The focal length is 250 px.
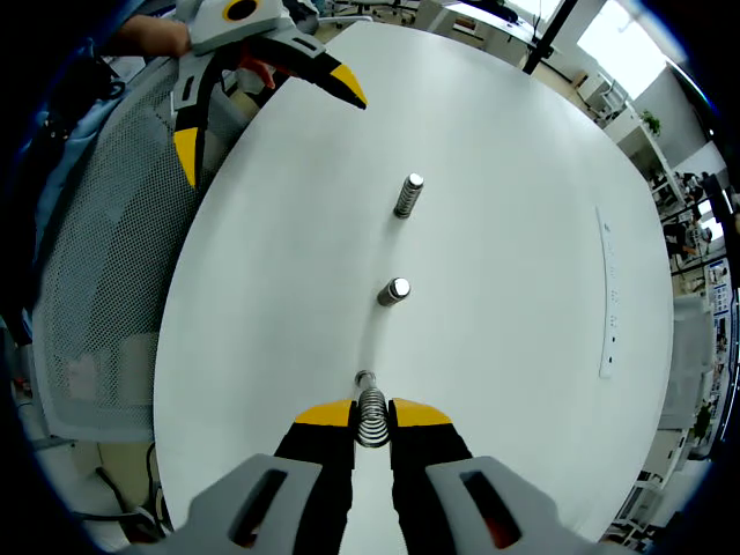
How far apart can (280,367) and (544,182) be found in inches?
16.09

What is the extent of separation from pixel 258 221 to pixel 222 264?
0.180ft

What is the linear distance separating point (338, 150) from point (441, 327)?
215 mm

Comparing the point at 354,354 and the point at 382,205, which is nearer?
the point at 354,354

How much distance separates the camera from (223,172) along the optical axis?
221mm

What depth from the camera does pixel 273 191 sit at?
223 mm

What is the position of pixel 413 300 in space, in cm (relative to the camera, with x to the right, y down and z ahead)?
(3.5, 1.2, 21.7)

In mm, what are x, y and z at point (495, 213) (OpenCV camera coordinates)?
(139, -84, 247)

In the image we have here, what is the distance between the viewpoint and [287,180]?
0.226m

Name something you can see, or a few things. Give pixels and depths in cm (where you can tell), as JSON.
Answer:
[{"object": "spring", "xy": [370, 414], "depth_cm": 9.9}, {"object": "mesh chair", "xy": [104, 289]}]

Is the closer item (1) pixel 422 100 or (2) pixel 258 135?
(2) pixel 258 135

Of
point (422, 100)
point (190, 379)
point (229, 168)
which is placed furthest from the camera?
point (422, 100)

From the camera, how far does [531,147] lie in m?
0.286

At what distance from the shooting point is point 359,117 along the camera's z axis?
0.254m

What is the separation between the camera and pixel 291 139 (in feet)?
0.780

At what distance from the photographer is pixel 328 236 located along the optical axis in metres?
0.220

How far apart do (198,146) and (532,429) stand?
421 millimetres

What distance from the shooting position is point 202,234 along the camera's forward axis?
0.675ft
